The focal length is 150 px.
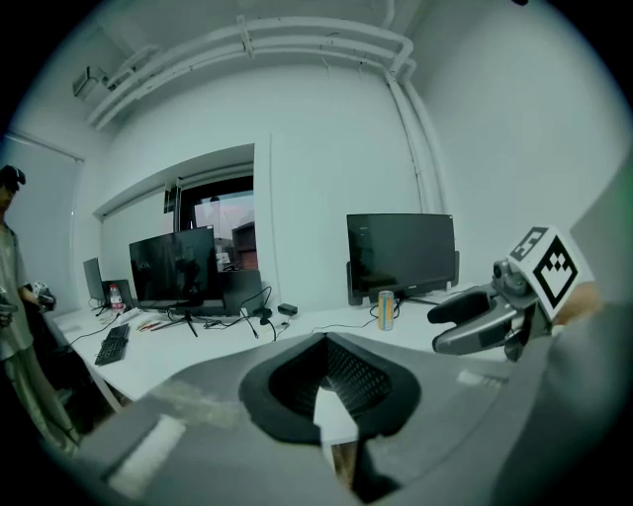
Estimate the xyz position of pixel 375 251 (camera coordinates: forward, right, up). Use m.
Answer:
(0.632, 0.244, 0.018)

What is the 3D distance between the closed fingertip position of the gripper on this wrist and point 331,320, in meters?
0.583

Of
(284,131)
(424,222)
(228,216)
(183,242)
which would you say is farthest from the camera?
(228,216)

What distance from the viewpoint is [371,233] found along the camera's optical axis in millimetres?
627

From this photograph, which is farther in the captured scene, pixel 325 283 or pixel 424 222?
pixel 325 283

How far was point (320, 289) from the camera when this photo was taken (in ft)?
2.711

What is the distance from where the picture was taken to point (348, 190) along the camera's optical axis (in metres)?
0.827

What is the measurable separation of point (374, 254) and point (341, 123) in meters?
0.912

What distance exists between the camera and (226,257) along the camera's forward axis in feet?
3.313

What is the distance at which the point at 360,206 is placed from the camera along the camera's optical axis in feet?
2.746

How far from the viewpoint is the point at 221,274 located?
67.3 cm

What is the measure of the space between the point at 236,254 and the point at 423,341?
3.749ft

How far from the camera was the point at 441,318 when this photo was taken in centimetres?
18.4

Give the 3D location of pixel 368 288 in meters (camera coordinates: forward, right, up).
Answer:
(0.638, 0.217, -0.145)

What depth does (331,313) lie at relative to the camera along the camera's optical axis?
71.5 centimetres

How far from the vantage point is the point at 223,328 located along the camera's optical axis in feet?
1.896

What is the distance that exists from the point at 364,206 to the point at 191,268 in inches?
37.18

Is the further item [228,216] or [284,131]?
[228,216]

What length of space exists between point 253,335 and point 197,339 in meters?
0.250

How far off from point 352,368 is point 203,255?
0.685 meters

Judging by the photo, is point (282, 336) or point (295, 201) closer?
point (282, 336)

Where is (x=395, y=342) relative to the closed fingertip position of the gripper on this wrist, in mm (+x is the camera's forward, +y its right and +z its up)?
(314, 242, -235)

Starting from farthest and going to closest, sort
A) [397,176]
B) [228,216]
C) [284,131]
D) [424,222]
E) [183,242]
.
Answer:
[228,216], [397,176], [284,131], [424,222], [183,242]

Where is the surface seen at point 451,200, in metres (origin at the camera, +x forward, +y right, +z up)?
(0.811, 0.926, 0.392)

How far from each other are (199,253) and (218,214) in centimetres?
60.4

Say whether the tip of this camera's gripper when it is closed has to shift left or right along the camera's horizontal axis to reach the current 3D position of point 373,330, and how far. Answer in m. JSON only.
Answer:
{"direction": "right", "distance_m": 0.198}

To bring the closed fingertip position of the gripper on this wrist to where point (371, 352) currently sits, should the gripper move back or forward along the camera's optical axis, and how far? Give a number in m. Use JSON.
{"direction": "back", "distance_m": 0.038}
